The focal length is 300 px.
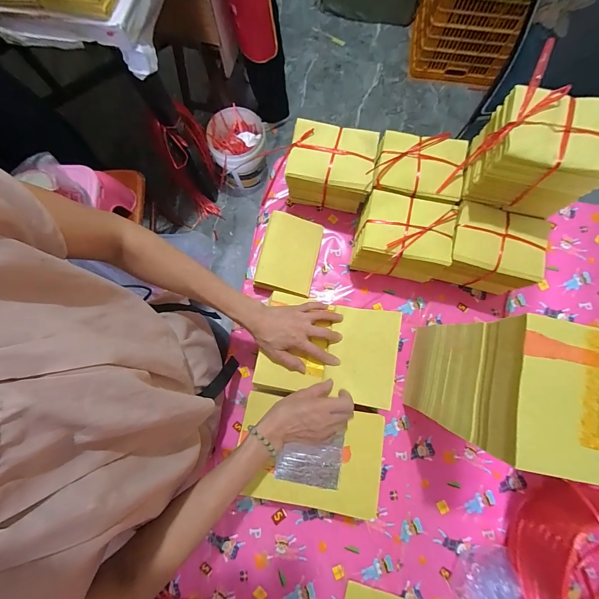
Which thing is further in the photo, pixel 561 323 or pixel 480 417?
pixel 480 417

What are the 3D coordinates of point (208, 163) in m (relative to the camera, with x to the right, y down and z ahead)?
(-0.405, -0.604, 1.318)

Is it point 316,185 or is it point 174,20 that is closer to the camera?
point 316,185

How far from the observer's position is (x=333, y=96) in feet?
5.190

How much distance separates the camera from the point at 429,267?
56.2cm

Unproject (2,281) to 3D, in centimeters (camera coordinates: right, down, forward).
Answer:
(-20.1, -1.2, 20.2)

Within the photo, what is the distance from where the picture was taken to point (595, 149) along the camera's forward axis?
422 mm

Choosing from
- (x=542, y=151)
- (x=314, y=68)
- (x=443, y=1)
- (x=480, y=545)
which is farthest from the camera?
(x=314, y=68)

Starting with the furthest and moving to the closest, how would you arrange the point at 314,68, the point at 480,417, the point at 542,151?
the point at 314,68 > the point at 542,151 > the point at 480,417

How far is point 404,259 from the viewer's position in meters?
0.552

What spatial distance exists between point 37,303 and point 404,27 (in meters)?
2.146

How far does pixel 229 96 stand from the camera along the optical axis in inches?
61.89

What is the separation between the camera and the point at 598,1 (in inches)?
28.19

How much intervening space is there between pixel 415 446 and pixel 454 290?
0.333m

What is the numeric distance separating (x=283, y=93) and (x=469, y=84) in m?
0.965

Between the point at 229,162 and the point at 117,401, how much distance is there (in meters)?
1.251

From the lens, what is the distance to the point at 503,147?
0.440 metres

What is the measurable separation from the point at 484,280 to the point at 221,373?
524 millimetres

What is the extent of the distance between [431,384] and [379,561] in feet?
1.148

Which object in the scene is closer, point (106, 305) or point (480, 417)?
point (106, 305)

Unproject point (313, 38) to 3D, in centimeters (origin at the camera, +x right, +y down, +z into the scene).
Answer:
(7.7, -141.7, 161.5)

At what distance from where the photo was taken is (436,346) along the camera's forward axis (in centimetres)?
51.4

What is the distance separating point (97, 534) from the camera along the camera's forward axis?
0.207 m
